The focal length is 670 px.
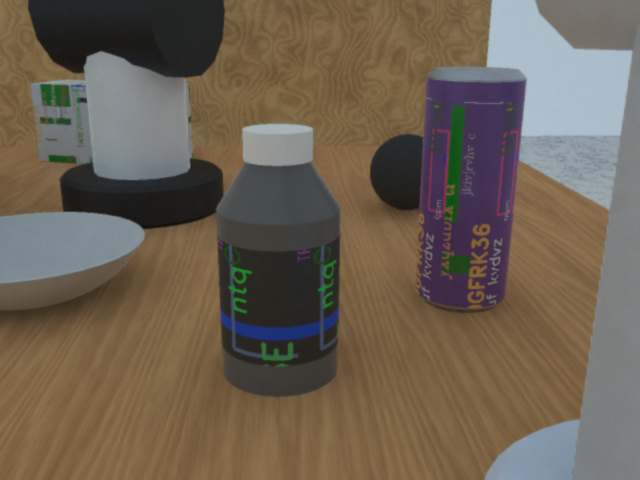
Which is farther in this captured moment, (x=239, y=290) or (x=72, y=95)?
(x=72, y=95)

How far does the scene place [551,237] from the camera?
0.521m

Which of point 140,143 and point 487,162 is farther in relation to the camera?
point 140,143

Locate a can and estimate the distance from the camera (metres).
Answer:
[468, 185], 0.355 metres

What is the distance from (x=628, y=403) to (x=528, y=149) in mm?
4621

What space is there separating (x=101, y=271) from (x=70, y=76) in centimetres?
68.2

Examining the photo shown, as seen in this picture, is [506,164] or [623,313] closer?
[623,313]

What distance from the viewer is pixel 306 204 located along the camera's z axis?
0.276m

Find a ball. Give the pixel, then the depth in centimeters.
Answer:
(398, 171), 55.9 centimeters

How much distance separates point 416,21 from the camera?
0.964 meters

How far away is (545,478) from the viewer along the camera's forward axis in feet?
0.615

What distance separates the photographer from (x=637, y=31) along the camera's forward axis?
0.454 ft

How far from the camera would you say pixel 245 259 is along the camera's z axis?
278mm

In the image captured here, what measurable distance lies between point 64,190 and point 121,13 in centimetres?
15.2

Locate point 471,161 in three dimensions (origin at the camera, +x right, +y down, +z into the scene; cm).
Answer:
(8.0, -4.1, 35.1)

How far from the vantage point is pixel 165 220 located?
535mm

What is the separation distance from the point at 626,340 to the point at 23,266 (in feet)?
1.290

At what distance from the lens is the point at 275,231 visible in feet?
0.888

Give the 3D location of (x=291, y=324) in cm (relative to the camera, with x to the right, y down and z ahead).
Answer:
(-1.2, 3.6, 28.4)
